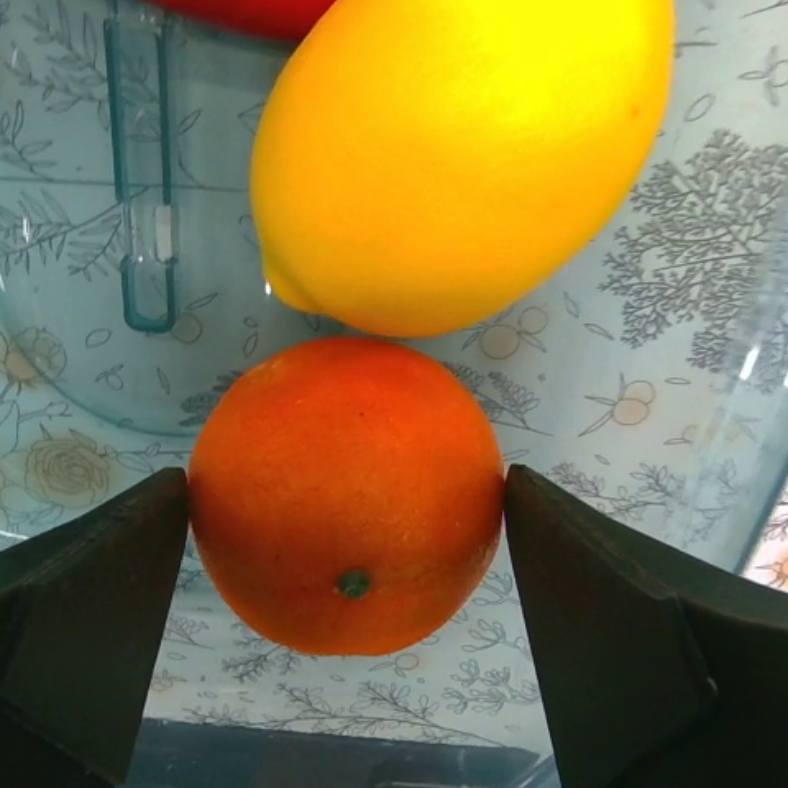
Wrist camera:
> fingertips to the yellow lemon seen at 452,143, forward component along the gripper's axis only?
15mm
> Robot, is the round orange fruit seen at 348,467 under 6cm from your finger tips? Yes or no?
yes
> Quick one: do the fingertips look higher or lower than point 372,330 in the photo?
lower
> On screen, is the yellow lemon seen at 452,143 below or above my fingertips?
above
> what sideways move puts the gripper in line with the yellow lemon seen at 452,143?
17mm to the right
